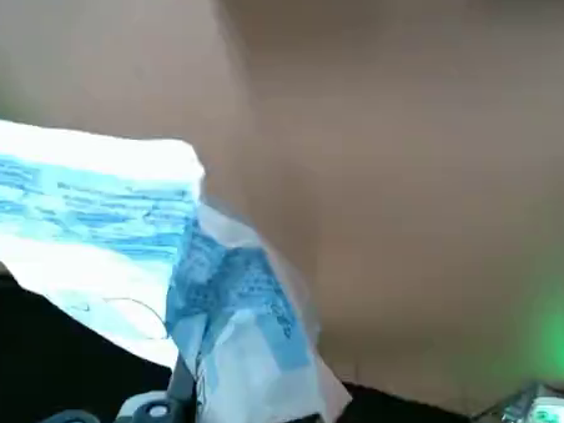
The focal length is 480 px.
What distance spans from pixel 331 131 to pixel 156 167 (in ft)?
0.546

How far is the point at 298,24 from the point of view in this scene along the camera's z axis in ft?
0.852

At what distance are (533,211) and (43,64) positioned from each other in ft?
1.189

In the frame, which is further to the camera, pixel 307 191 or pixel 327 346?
pixel 327 346

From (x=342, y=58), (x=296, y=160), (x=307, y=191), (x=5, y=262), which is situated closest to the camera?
(x=5, y=262)

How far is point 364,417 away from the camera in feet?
2.335

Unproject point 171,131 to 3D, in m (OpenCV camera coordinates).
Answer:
(-0.086, -0.062, 0.370)

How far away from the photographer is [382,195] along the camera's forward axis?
360mm

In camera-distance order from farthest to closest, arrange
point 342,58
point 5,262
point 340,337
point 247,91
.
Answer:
point 340,337, point 247,91, point 342,58, point 5,262

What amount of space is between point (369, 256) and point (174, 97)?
21.9 centimetres

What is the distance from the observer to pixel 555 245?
35.0cm

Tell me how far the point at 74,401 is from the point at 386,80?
53.6 centimetres

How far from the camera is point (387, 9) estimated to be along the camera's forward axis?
24.0cm

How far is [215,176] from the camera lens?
403 mm

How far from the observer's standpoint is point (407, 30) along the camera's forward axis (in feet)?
0.808

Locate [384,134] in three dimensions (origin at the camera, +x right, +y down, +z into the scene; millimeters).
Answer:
(64, -49, 309)

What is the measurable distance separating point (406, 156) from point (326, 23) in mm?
108

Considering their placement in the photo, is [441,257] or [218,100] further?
[441,257]

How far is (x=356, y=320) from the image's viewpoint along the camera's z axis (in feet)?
1.821

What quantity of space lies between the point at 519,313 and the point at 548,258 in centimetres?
9.3

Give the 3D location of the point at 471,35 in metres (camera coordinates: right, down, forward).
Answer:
(0.092, -0.086, 0.239)

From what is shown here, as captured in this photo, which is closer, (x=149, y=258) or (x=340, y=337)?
(x=149, y=258)

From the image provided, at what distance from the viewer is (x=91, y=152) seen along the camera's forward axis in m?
0.182
